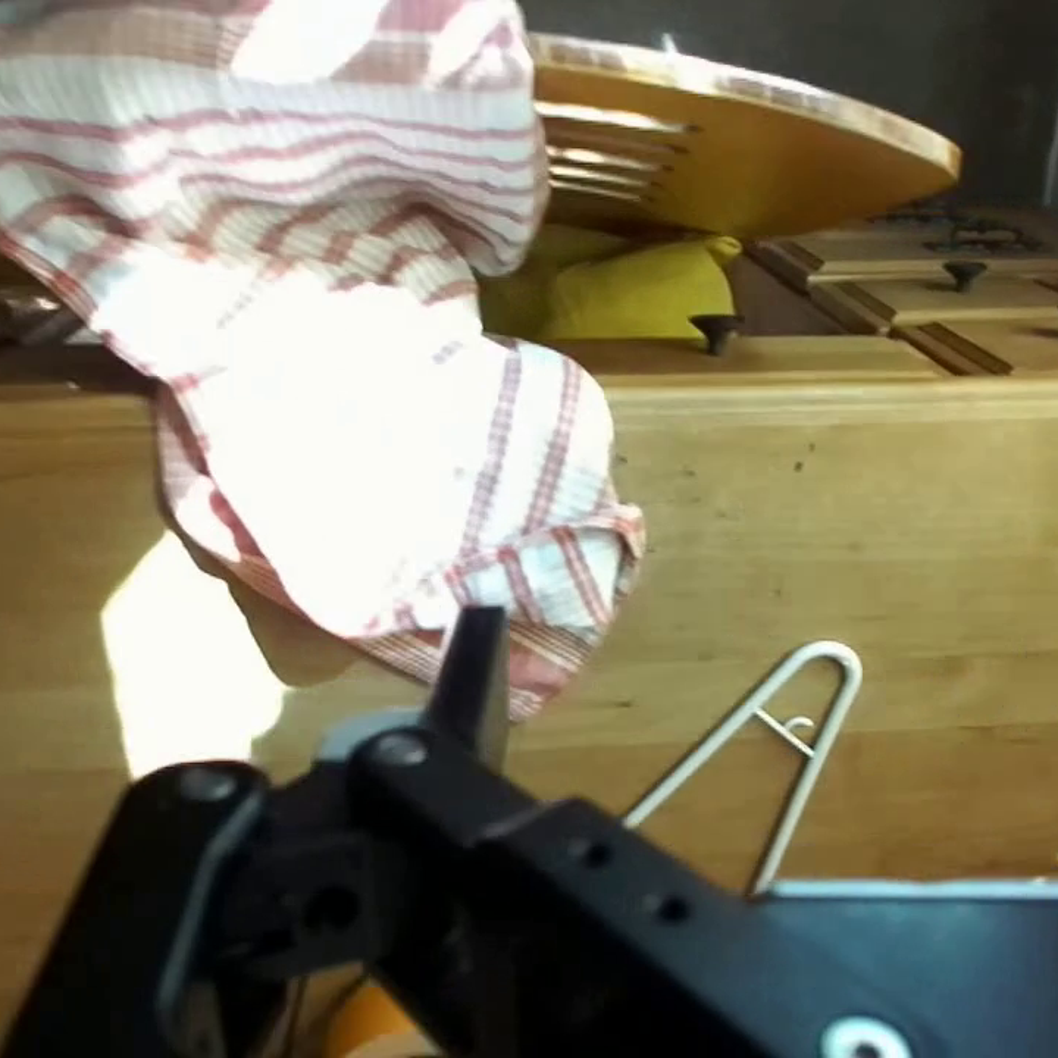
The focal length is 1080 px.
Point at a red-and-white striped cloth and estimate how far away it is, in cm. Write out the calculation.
Location: (250, 166)
Edge pixels: (159, 410), (532, 107)
Apparent size = sqrt((532 - 159)^2 + (410 - 107)^2) = 481 px
True size: about 21.1 cm
Distance = focal length * true size / apparent size = 1080 * 21.1 / 481 = 47.4 cm
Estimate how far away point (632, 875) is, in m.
0.089
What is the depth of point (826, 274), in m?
0.839
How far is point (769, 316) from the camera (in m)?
0.760
